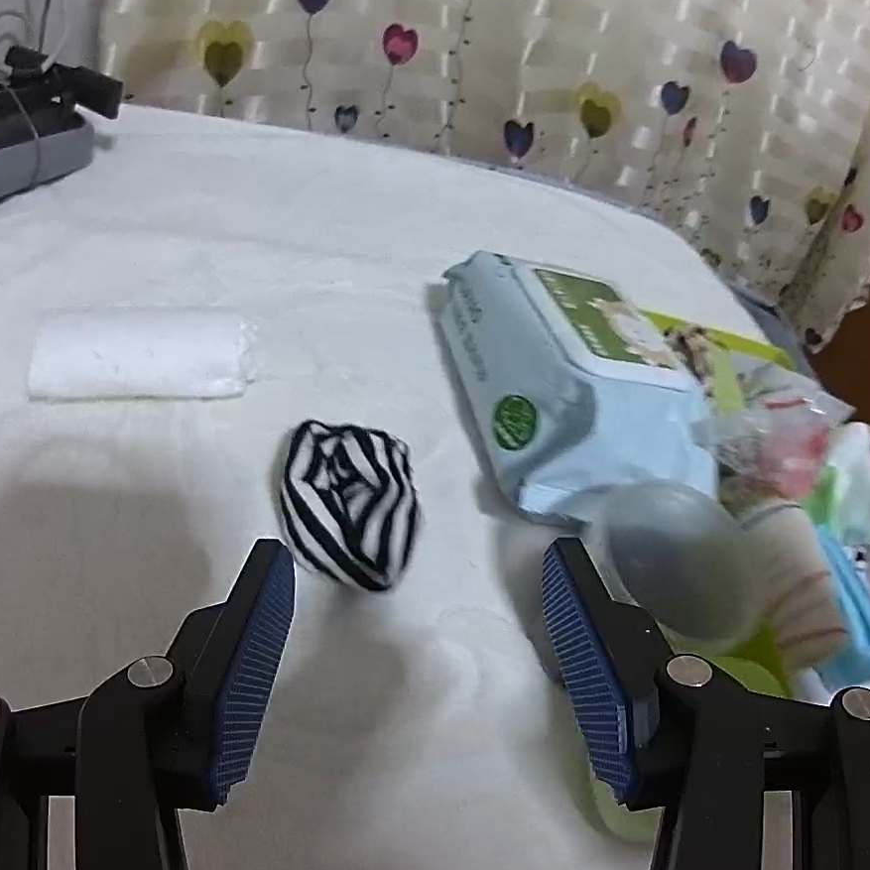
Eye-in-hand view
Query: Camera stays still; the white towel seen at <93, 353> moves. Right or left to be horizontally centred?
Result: right
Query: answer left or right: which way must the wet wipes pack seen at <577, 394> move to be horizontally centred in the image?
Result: left
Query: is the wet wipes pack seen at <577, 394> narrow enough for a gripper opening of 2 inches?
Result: nope
